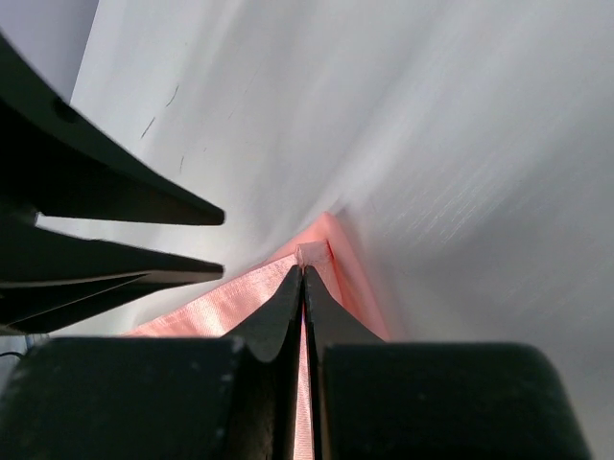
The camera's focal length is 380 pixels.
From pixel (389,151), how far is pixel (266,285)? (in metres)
approx 0.086 m
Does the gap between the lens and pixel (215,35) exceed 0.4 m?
nope
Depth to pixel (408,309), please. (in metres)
0.139 m.
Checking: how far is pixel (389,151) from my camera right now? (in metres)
Its depth is about 0.148 m.
